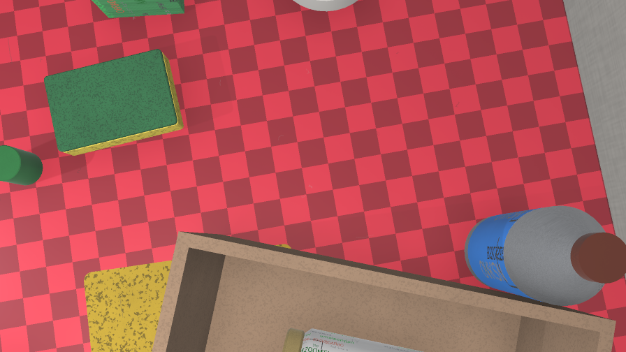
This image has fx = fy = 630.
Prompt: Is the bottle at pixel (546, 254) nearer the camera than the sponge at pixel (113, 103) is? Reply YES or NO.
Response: YES

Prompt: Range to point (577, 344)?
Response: 45.0 cm

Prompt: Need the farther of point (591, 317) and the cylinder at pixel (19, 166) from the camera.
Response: the cylinder at pixel (19, 166)

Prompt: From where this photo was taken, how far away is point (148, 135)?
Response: 60.5 cm

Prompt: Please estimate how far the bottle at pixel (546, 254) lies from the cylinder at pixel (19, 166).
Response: 44.9 cm

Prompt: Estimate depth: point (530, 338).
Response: 54.8 cm

